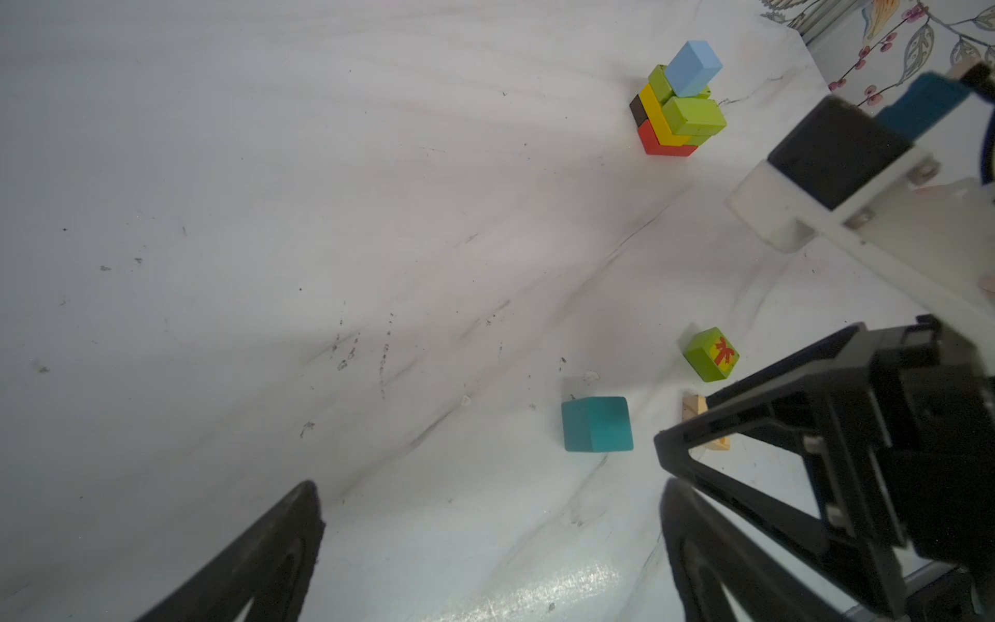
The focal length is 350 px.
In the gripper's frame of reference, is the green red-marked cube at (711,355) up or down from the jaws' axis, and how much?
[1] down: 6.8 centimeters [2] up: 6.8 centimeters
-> 1
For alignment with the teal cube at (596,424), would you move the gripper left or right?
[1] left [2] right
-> 2
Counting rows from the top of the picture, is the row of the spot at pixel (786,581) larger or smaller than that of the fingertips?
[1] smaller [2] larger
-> 2
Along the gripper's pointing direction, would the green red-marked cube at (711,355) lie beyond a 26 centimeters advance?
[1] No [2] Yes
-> 1
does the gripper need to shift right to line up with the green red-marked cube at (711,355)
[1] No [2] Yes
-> 2
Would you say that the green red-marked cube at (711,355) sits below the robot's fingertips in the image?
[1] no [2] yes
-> 1
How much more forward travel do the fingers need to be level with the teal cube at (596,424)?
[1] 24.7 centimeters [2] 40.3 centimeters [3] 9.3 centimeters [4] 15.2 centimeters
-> 3
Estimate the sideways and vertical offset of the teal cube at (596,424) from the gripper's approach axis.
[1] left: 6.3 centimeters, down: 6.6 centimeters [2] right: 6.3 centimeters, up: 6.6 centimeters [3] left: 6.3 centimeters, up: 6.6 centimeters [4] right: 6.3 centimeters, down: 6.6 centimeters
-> 4
